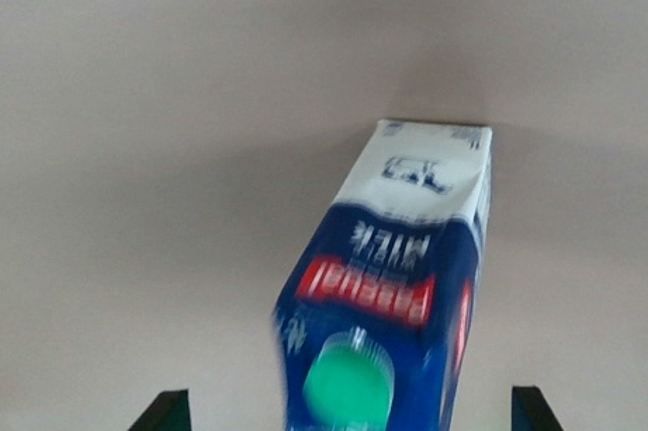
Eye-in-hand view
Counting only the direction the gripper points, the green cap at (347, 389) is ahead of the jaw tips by 3 centimeters.
